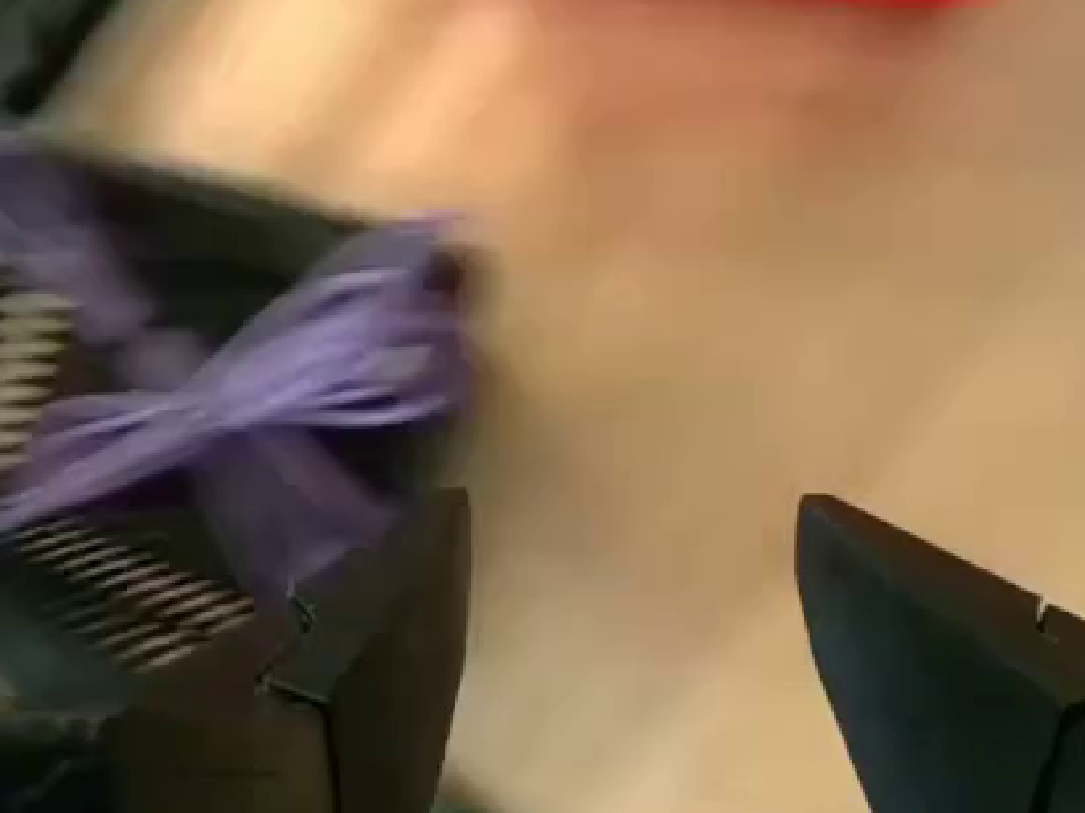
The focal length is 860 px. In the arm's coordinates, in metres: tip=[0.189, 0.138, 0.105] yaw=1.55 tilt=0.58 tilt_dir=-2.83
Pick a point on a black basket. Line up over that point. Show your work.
Black basket: at (19, 443)
Where the gripper would land: (691, 558)
Offset right in the picture ≈ -0.187 m
Offset up in the picture ≈ 0.032 m
Picture right, in the arm's axes = (cos(yaw), sin(yaw)) = (cos(1.55), sin(1.55)) = (0.021, 1.000)
Picture up, in the arm's axes = (-sin(yaw), cos(yaw)) = (-1.000, 0.021)
Move = offset right × picture right + offset up × picture up = -0.187 × (0.021, 1.000) + 0.032 × (-1.000, 0.021) = (-0.036, -0.186) m
New position = tip + move = (0.189, 0.138) + (-0.036, -0.186) = (0.153, -0.048) m
Distance to move = √((-0.036)² + (-0.186)²) = 0.189 m
Already lined up (within 0.02 m)? 0.189 ≥ 0.02, so no
